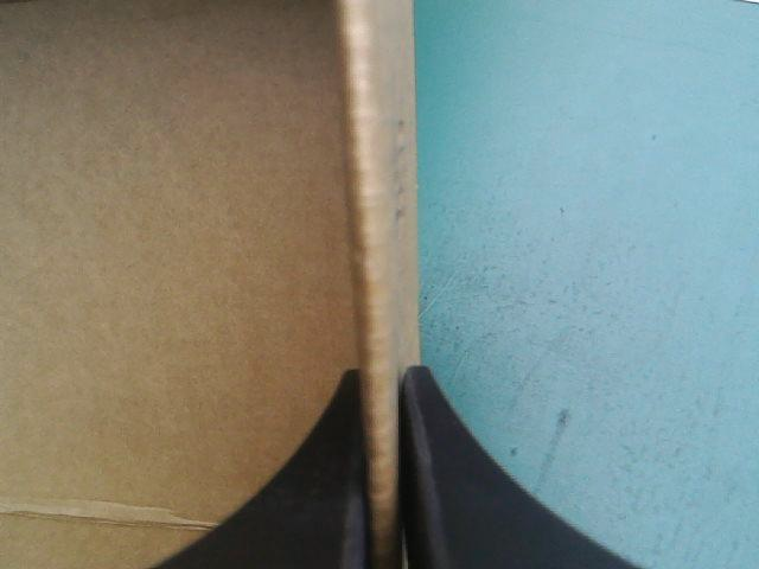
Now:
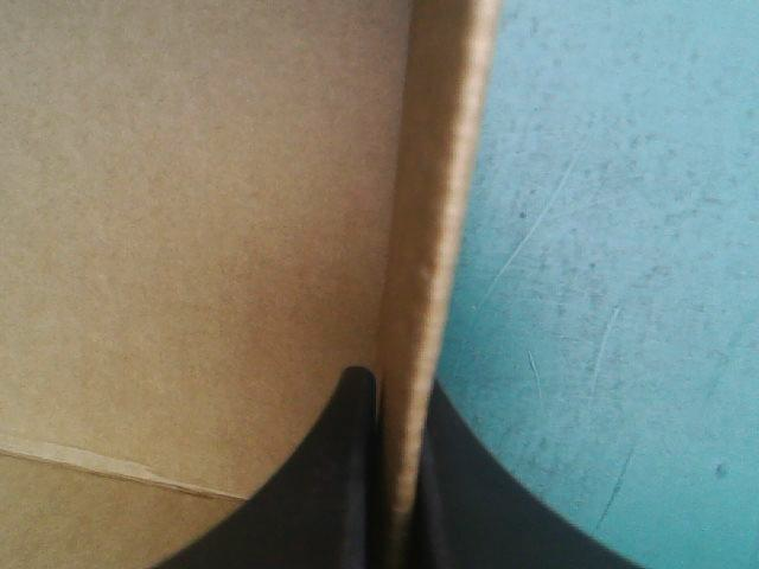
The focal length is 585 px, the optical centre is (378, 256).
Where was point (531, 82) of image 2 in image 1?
[435, 234]
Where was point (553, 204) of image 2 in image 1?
[439, 294]
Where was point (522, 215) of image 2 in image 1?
[423, 298]
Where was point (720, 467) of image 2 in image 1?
[515, 447]
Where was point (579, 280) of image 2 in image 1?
[448, 334]
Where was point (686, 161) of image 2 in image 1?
[508, 280]
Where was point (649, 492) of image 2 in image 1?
hidden
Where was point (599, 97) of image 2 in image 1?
[468, 245]
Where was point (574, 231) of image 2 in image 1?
[448, 309]
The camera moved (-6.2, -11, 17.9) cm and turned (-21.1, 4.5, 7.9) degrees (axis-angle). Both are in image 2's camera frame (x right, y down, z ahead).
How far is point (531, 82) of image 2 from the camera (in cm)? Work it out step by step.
Match in image 1: (435, 234)
Lens distortion: small
Corrected for the turn = (435, 234) rotated by (21.1, -4.5, -7.9) degrees = (372, 1)
Shift in x = 372 - 531 = -159 px
Pixels from centre = 372 - 378 = -6 px
Depth = (focal length * move right - pixels from centre * move ahead) / shift = (585 * (-6.2) - (-6) * 17.9) / (-159) = (-3627 - (-107.4)) / (-159) = -3519.6 / (-159) = 22.1 cm
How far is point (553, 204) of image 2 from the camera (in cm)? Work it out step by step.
Match in image 1: (439, 294)
Lens distortion: small
Corrected for the turn = (439, 294) rotated by (21.1, -4.5, -7.9) degrees = (384, 68)
Shift in x = 384 - 553 = -169 px
Pixels from centre = 384 - 378 = 6 px
Depth = (focal length * move right - pixels from centre * move ahead) / shift = (585 * (-6.2) - 6 * 17.9) / (-169) = (-3627 - 107.4) / (-169) = -3734.4 / (-169) = 22.1 cm
